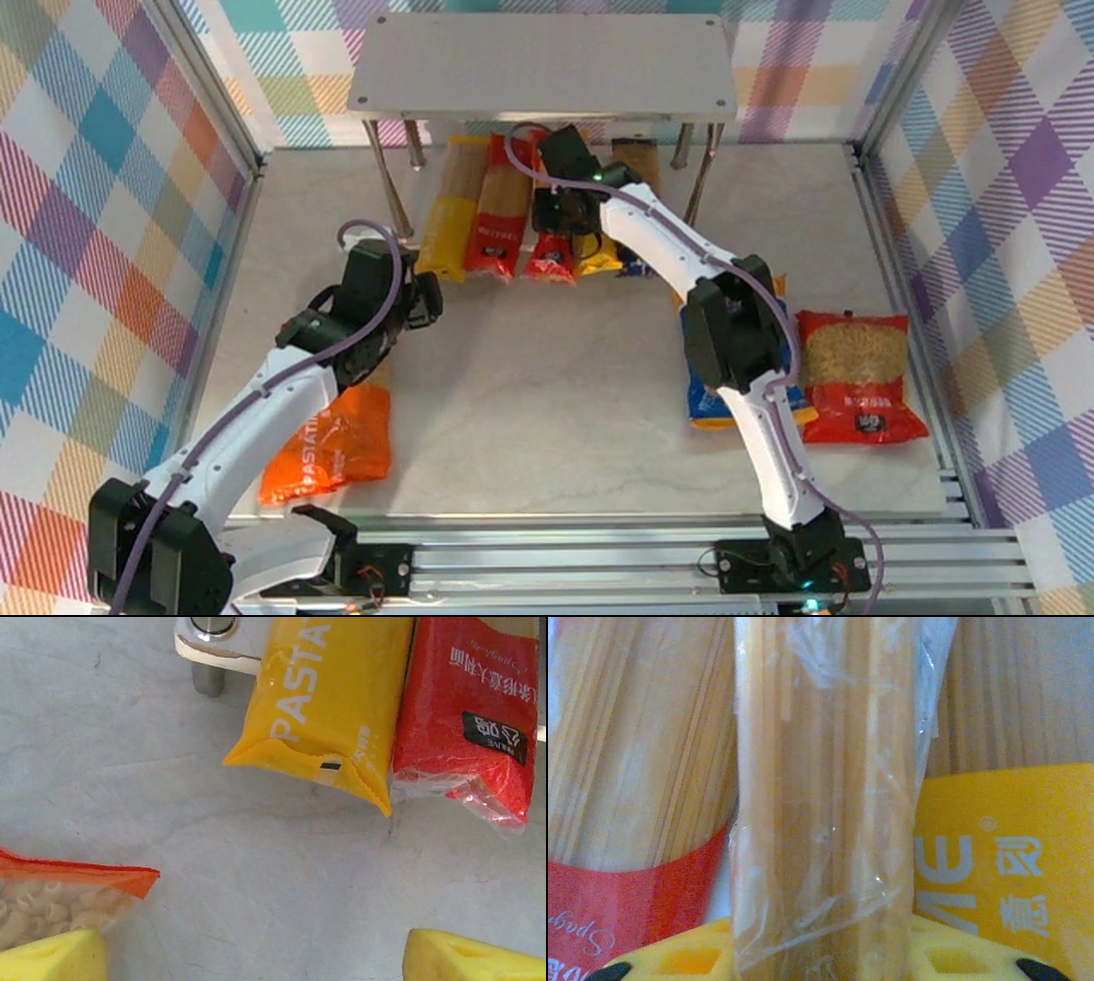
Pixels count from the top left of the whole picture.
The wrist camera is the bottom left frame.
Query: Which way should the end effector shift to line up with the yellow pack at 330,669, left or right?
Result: right
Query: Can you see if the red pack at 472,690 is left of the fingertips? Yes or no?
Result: no
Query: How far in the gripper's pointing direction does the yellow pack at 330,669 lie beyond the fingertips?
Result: about 5.8 in
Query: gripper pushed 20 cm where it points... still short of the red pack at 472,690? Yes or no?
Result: no
